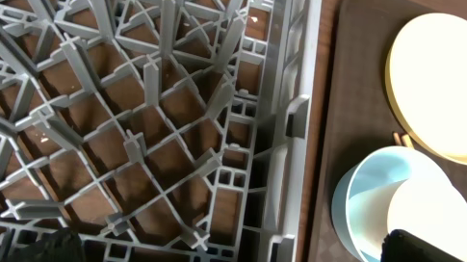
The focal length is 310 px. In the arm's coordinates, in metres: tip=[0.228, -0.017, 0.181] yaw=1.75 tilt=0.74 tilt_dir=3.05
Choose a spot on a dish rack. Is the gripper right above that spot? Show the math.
Dish rack: pixel (33, 170)
Where the gripper would land: (176, 226)
Gap right in the image ≈ -0.118 m
Gap up in the image ≈ 0.044 m
Image right, in the arm's axes = (cos(yaw), sin(yaw)) = (cos(1.75), sin(1.75)) = (-0.178, 0.984)
Image up, in the arm's axes = (-sin(yaw), cos(yaw)) = (-0.984, -0.178)
Move = gap right * image right + gap up * image up = -0.118 * (-0.178, 0.984) + 0.044 * (-0.984, -0.178) = (-0.022, -0.124) m
Target = tip + move = (0.228, -0.017) + (-0.022, -0.124) = (0.206, -0.141) m
Length of the move = sqrt((-0.022)^2 + (-0.124)^2) = 0.126 m
Lined up (within 0.02 m)? 0.126 >= 0.02, so no
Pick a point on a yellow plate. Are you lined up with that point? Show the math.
Yellow plate: pixel (453, 87)
Where the gripper would land: (176, 226)
Gap right in the image ≈ 0.322 m
Gap up in the image ≈ 0.164 m
Image right, in the arm's axes = (cos(yaw), sin(yaw)) = (cos(1.75), sin(1.75)) = (-0.178, 0.984)
Image up, in the arm's axes = (-sin(yaw), cos(yaw)) = (-0.984, -0.178)
Move = gap right * image right + gap up * image up = 0.322 * (-0.178, 0.984) + 0.164 * (-0.984, -0.178) = (-0.219, 0.288) m
Target = tip + move = (0.228, -0.017) + (-0.219, 0.288) = (0.009, 0.271) m
Length of the move = sqrt((-0.219)^2 + 0.288^2) = 0.362 m
Lined up (within 0.02 m)? 0.362 >= 0.02, so no
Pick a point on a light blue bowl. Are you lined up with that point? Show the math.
Light blue bowl: pixel (395, 164)
Where the gripper would land: (176, 226)
Gap right in the image ≈ 0.205 m
Gap up in the image ≈ 0.060 m
Image right, in the arm's axes = (cos(yaw), sin(yaw)) = (cos(1.75), sin(1.75)) = (-0.178, 0.984)
Image up, in the arm's axes = (-sin(yaw), cos(yaw)) = (-0.984, -0.178)
Move = gap right * image right + gap up * image up = 0.205 * (-0.178, 0.984) + 0.060 * (-0.984, -0.178) = (-0.096, 0.191) m
Target = tip + move = (0.228, -0.017) + (-0.096, 0.191) = (0.132, 0.174) m
Length of the move = sqrt((-0.096)^2 + 0.191^2) = 0.214 m
Lined up (within 0.02 m)? 0.214 >= 0.02, so no
